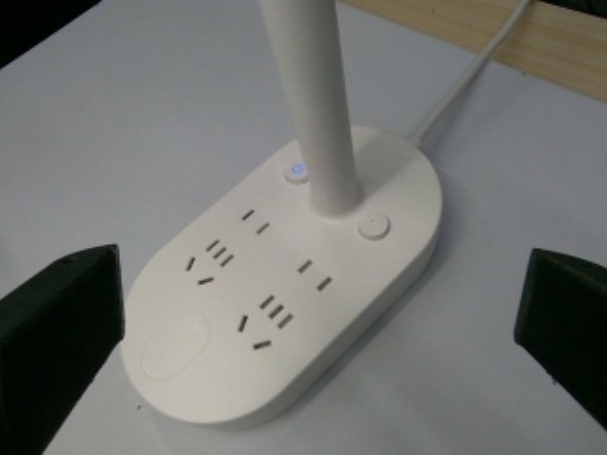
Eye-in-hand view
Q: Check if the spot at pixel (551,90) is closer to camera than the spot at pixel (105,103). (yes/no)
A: Yes.
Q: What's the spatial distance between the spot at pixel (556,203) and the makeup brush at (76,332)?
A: I don't see a makeup brush.
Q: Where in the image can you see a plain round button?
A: (374,226)
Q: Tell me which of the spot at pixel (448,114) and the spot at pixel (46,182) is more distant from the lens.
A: The spot at pixel (46,182).
